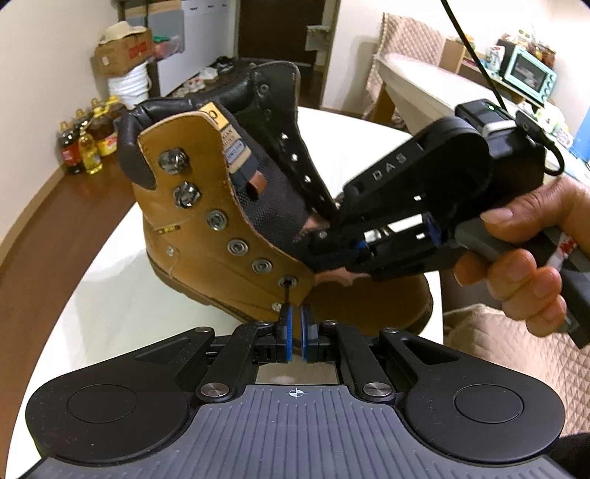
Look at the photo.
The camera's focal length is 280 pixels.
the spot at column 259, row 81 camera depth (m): 0.180
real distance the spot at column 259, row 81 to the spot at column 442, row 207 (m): 0.155
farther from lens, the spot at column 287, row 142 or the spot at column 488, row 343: spot at column 488, row 343
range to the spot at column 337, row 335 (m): 0.094
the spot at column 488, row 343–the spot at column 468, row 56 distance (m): 1.902
